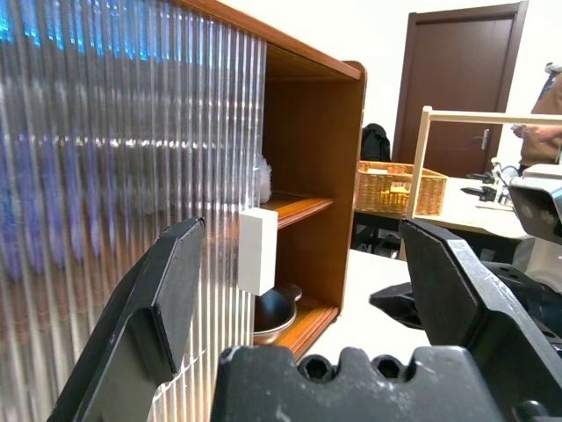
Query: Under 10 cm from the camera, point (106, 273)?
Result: No
